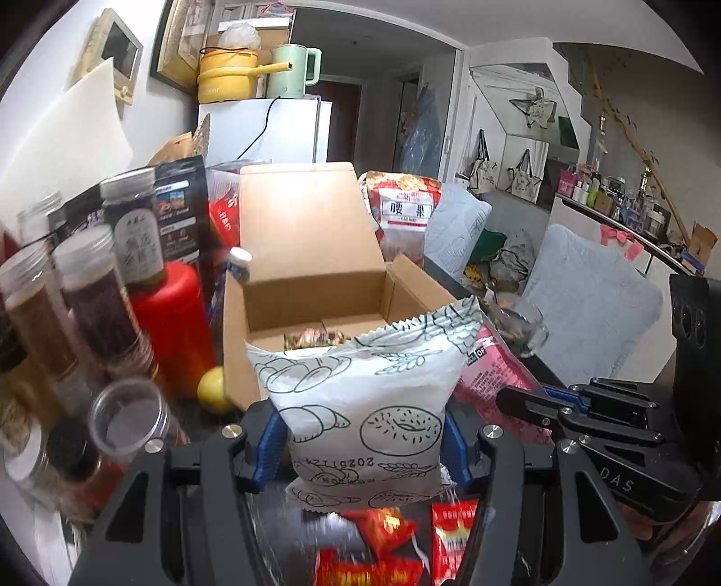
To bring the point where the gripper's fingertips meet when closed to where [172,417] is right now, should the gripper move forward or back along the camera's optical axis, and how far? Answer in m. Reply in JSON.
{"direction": "forward", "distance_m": 0.057}

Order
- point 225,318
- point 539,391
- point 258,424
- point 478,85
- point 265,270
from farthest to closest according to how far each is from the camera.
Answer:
point 478,85 > point 265,270 > point 225,318 > point 539,391 > point 258,424

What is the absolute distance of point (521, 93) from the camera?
5.212ft

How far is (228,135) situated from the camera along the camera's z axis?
78.8 cm

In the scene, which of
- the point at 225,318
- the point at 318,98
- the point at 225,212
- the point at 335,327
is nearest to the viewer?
the point at 225,318

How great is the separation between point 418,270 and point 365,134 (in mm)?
3642

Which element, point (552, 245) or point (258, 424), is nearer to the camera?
point (258, 424)

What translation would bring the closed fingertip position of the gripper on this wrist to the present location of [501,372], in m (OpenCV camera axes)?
(0.089, 0.008, 0.024)

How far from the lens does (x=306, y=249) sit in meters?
0.423

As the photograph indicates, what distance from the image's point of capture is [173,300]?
234 mm

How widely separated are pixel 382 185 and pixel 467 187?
69.11 inches

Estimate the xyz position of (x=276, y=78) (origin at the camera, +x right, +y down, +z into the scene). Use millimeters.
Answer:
(-315, -854, 749)

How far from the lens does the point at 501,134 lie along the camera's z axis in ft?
5.943

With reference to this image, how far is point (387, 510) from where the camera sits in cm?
19.7

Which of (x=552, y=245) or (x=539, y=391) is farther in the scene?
(x=552, y=245)

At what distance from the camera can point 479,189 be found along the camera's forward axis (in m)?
1.947

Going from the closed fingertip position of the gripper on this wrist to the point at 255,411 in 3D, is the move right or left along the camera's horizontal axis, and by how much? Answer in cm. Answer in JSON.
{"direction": "left", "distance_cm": 3.6}

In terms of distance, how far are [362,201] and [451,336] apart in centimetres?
44.8

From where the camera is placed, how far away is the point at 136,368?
189mm

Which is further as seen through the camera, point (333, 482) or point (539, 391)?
point (539, 391)

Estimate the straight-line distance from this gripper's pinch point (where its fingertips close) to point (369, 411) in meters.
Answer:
0.045

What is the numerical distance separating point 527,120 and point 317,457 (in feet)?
9.492

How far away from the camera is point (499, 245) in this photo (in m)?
2.040

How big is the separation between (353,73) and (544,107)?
2.417 m

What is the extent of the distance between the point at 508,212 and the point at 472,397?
2.448 metres

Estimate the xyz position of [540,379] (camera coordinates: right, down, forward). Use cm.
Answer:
(31.1, 12.9, 39.1)

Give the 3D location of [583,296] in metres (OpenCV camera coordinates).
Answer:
(0.628, -0.024, 0.587)
